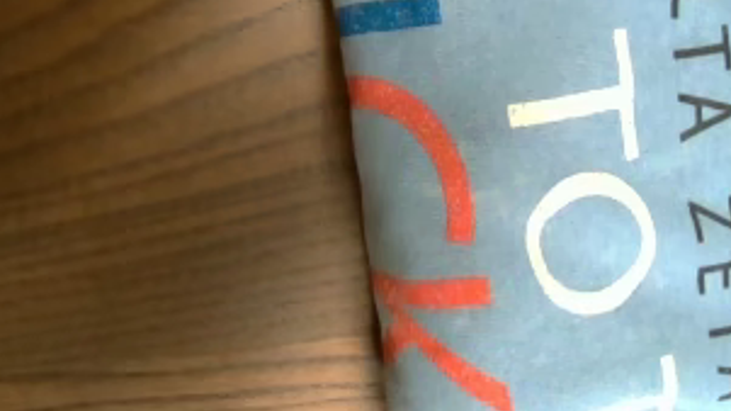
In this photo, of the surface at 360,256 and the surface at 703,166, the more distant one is the surface at 360,256.
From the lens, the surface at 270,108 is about 22.3cm away.
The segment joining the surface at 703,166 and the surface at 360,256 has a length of 9.9cm.
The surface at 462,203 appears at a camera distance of 20.0cm.
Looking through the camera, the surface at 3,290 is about 22.8cm away.
